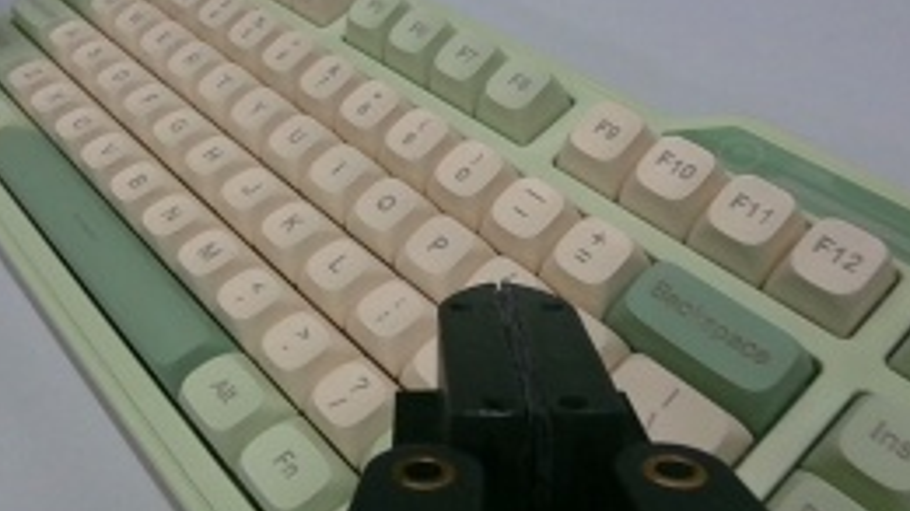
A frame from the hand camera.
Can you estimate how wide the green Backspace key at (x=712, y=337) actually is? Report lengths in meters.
0.017 m
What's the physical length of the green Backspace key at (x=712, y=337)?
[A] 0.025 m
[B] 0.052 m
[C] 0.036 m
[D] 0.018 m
C
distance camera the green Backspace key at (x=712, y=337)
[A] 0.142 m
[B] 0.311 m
A
